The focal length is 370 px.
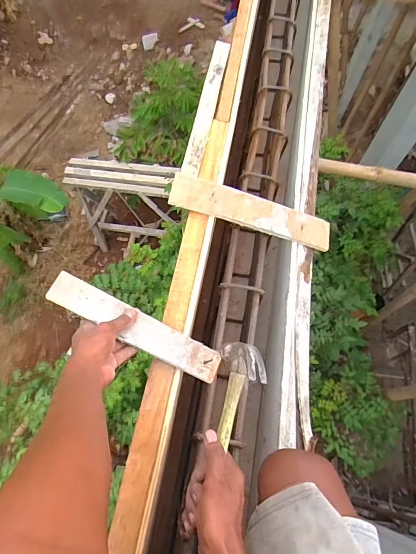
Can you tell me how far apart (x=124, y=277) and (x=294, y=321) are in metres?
1.824

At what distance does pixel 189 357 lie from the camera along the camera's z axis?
2.010 feet

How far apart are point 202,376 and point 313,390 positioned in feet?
4.959

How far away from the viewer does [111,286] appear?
238.9 centimetres

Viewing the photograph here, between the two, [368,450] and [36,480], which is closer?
[36,480]

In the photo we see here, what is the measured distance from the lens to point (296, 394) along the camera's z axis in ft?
2.144

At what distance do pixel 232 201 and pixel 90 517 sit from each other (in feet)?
1.926

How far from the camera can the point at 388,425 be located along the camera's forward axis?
7.895ft

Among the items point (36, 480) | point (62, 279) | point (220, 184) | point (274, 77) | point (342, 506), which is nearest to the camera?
point (36, 480)

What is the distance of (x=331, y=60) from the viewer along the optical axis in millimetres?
2015

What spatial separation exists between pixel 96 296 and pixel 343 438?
79.86 inches

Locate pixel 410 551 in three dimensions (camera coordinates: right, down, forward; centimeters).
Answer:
(88.5, 120.1, 162.5)

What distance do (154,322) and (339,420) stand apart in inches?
74.39

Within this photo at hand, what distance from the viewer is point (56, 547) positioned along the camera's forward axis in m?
0.228

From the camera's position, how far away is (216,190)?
2.420ft

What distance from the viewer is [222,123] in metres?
0.814

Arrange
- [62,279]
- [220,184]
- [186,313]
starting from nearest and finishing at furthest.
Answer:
[62,279], [186,313], [220,184]

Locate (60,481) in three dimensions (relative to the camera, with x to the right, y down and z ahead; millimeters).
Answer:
(-107, 148, 269)

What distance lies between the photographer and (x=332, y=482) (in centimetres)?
49.8

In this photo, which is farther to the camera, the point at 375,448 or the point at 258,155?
the point at 375,448

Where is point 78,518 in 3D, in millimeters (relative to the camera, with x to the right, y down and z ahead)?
(-89, 165, 255)

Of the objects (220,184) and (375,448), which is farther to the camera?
(375,448)

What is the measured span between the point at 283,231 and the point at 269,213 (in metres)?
0.046
